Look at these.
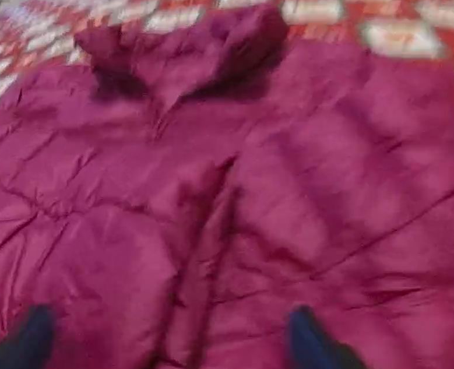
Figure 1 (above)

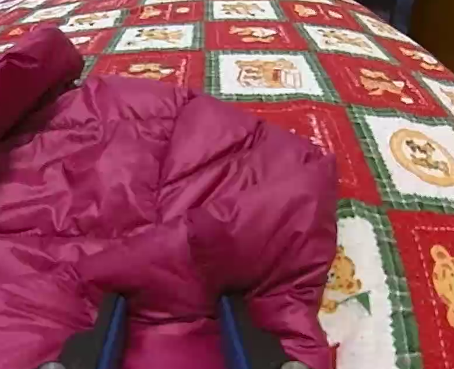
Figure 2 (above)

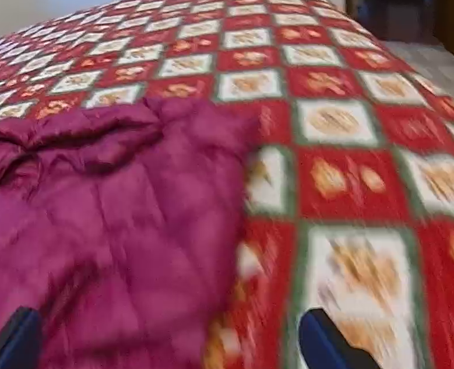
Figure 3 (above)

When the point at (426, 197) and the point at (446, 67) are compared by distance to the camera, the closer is the point at (426, 197).
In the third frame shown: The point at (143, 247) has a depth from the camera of 21.3 centimeters.
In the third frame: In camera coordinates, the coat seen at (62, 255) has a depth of 22.2 centimeters.
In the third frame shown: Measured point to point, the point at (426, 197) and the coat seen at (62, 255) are 28.7 centimeters apart.
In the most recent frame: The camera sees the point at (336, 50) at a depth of 52.5 centimeters.
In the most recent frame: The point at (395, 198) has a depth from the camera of 27.6 centimeters.
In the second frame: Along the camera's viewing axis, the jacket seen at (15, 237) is 12.5 centimeters out.
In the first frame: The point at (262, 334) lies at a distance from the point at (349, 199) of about 6.9 centimeters.
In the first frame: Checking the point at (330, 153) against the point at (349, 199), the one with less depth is the point at (349, 199).
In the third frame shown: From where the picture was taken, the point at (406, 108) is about 38.1 centimeters away.
